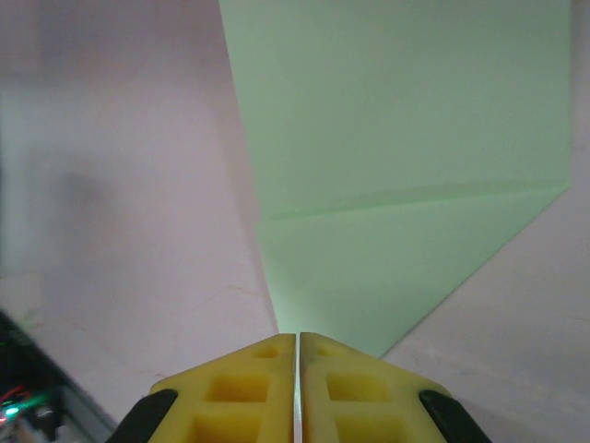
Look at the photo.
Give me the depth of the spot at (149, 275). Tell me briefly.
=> The camera sees the spot at (149, 275) at a depth of 230 mm.
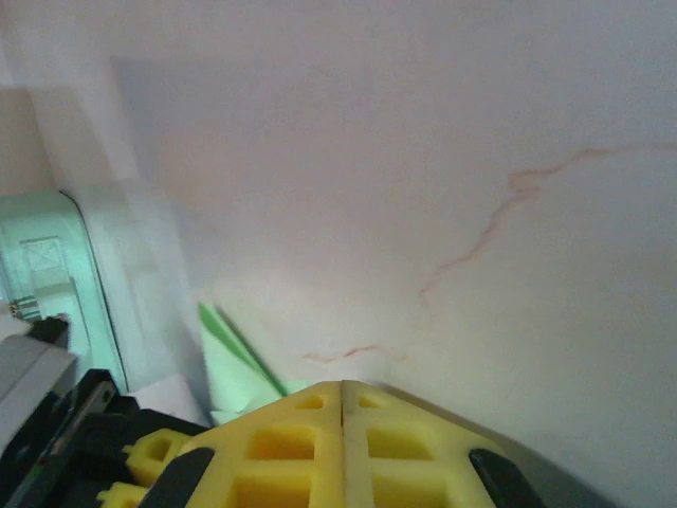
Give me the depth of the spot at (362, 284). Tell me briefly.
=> The camera sees the spot at (362, 284) at a depth of 91 mm.
